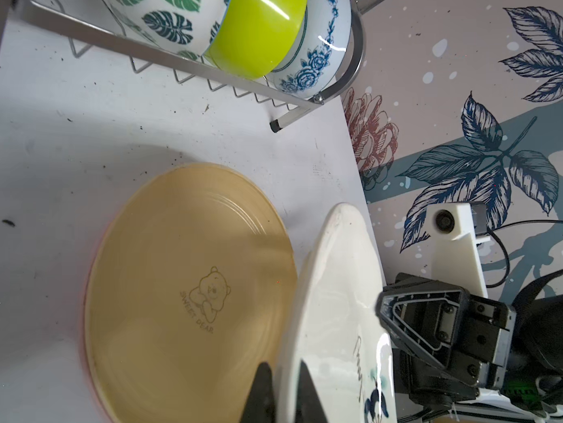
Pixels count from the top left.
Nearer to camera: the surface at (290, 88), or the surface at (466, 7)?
The surface at (290, 88)
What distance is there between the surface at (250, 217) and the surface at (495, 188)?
24.0 inches
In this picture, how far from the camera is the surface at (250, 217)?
10.7 inches
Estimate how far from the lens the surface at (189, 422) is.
7.5 inches
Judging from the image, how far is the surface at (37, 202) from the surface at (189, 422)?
6.6 inches
